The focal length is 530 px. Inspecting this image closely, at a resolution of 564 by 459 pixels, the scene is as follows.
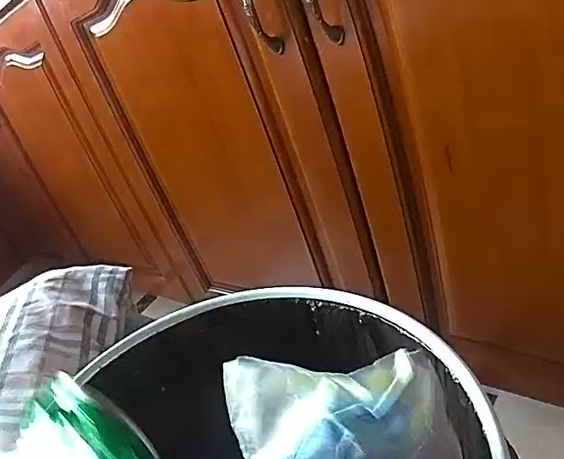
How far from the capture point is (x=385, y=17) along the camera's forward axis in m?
0.465

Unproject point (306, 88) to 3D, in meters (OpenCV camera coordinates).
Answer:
(0.024, -0.155, 0.564)

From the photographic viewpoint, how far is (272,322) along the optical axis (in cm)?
23.1

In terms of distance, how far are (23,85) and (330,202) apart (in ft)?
2.222

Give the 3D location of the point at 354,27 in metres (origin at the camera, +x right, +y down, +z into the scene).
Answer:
(0.066, -0.200, 0.487)

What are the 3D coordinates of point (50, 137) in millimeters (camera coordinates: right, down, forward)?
(-461, -205, 988)

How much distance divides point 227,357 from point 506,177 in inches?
14.31

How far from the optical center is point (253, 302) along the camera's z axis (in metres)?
0.231

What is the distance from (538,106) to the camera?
42.1 cm

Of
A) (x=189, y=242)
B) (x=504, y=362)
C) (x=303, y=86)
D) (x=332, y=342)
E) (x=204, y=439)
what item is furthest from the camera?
(x=189, y=242)

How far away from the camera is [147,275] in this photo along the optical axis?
1.110 metres

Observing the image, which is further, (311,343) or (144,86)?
(144,86)

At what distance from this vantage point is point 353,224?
25.74 inches

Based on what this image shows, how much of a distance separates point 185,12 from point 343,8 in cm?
21.2

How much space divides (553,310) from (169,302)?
0.808 m

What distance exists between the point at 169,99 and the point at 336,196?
0.897 ft

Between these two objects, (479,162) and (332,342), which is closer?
(332,342)

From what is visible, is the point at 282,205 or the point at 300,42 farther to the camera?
the point at 282,205

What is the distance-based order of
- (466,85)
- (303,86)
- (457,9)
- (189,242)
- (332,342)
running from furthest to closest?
1. (189,242)
2. (303,86)
3. (466,85)
4. (457,9)
5. (332,342)

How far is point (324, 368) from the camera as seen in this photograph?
0.763 feet

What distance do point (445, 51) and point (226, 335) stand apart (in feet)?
1.133

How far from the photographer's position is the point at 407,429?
4.49 inches

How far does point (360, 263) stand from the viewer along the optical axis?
0.689 meters
